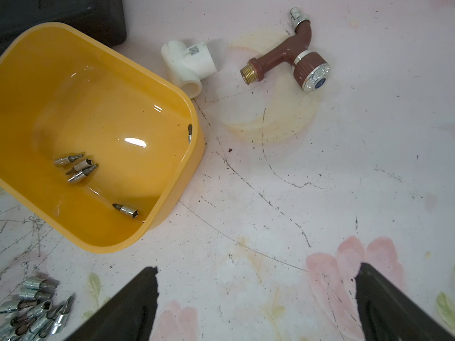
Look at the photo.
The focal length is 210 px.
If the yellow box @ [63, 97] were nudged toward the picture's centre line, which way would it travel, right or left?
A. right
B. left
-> A.
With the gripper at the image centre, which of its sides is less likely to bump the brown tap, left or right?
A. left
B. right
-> A.
